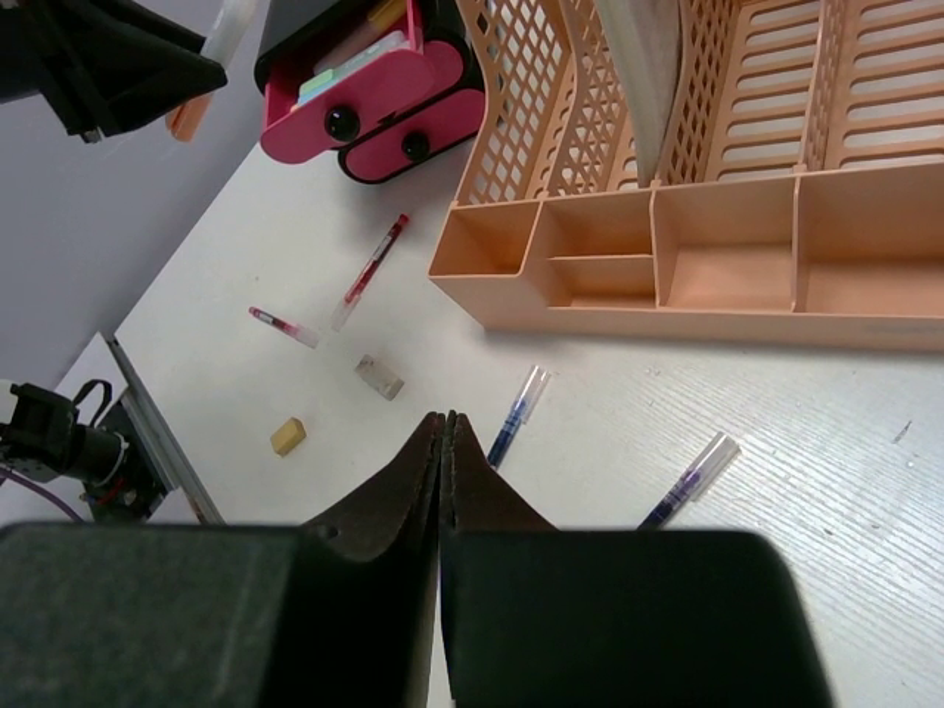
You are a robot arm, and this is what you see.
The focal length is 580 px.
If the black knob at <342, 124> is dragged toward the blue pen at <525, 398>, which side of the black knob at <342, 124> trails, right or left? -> left
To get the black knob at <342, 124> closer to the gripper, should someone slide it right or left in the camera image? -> right
